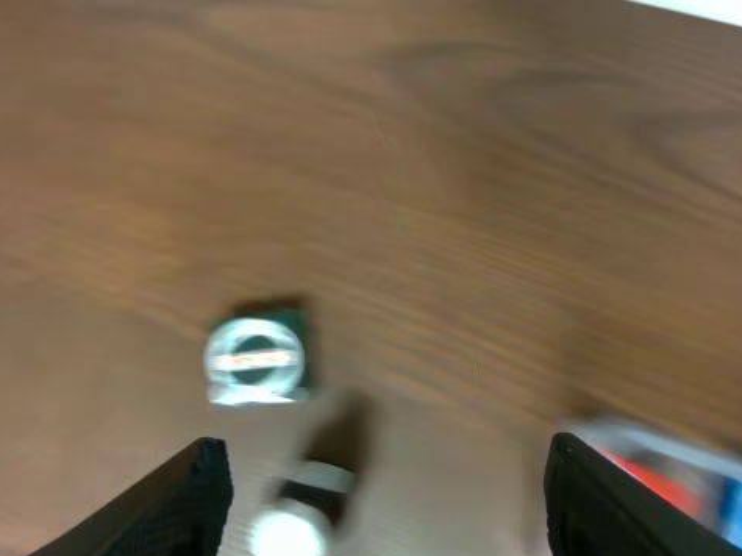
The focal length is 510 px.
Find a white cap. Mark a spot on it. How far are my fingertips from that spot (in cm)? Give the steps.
Where the fingertips would meet: at (370, 462), depth ≈ 9.5 cm
White cap: at (289, 531), depth ≈ 25.2 cm
Ahead = object depth - fingertip depth = 25.2 - 9.5 = 15.7 cm
Right of the fingertips ≈ -4.2 cm
Down from the fingertips ≈ 9.1 cm
Distance = √(ahead² + right² + down²) = √(15.7² + (-4.2)² + 9.1²) = 18.6 cm
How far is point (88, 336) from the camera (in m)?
0.387
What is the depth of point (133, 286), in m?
0.390
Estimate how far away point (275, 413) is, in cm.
37.0
